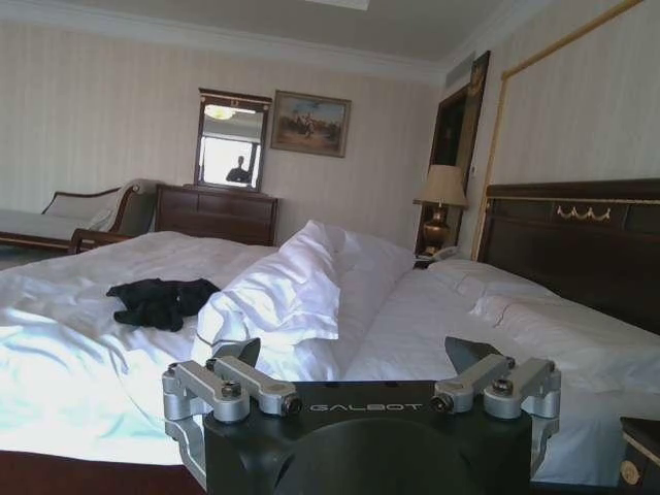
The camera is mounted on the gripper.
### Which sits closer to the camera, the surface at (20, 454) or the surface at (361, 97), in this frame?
surface at (20, 454)

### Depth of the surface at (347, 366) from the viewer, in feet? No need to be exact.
3

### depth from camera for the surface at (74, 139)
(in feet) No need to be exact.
14

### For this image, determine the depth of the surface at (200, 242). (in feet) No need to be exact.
7

